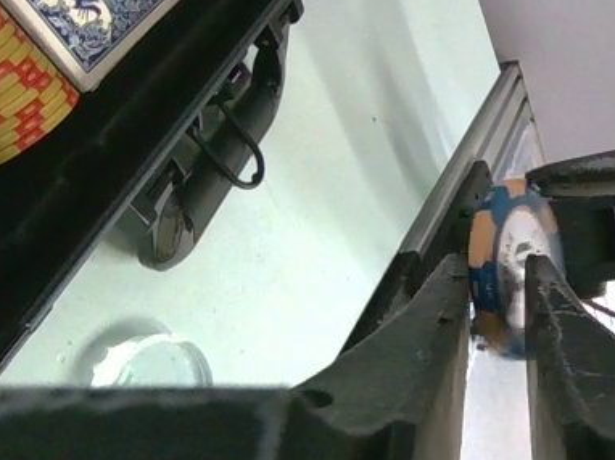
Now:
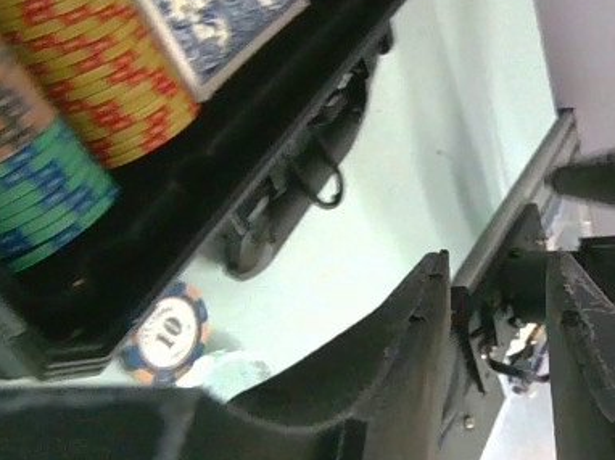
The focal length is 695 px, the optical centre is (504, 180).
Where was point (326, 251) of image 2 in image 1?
[254, 232]
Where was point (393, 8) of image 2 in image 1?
out of view
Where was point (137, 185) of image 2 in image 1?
[15, 185]
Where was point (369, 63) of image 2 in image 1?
[278, 34]
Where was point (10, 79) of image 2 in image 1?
out of view
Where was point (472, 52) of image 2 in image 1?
[399, 13]
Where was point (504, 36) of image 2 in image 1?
out of view
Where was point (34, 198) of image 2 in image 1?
out of view
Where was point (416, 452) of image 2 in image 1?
on the gripper
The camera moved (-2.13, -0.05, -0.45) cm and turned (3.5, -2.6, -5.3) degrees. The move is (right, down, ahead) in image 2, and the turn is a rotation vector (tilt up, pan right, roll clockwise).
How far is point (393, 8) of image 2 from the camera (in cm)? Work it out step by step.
Match in image 1: out of view, so can't triangulate
Depth by eye ≈ 35.6 cm
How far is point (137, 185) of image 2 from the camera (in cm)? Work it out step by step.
Match in image 1: (15, 185)
Lens distortion: too large to triangulate
Depth by eye ≈ 22.5 cm
